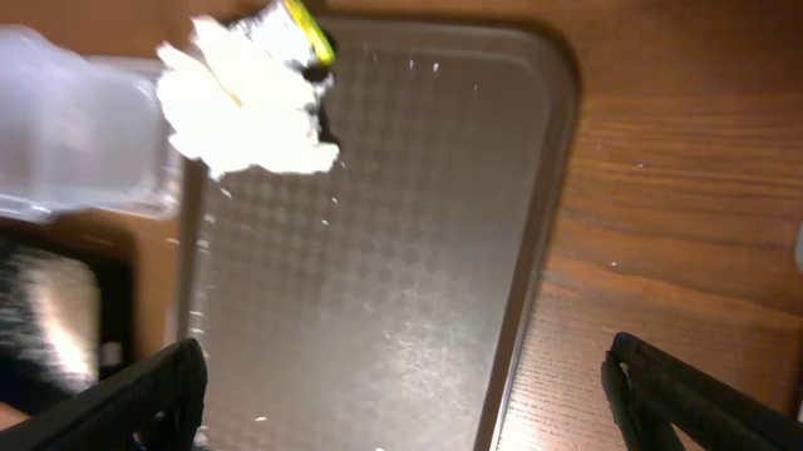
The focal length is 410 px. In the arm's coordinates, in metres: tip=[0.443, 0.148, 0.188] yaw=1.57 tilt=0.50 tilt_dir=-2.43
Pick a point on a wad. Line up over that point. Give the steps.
Wad: at (245, 93)
Going straight down, the gripper lands at: (494, 259)
Gap right in the image ≈ -0.178 m
Gap up in the image ≈ 0.118 m
Image right, in the arm's axes = (cos(yaw), sin(yaw)) = (cos(1.57), sin(1.57)) = (0.001, 1.000)
Image up, in the arm's axes = (-sin(yaw), cos(yaw)) = (-1.000, 0.001)
Move = gap right × image right + gap up × image up = -0.178 × (0.001, 1.000) + 0.118 × (-1.000, 0.001) = (-0.118, -0.178) m
Target = tip + move = (0.443, 0.148) + (-0.118, -0.178) = (0.325, -0.030) m
Length of the move = √((-0.118)² + (-0.178)²) = 0.214 m
Lined up before moving (within 0.02 m)? 0.214 ≥ 0.02, so no
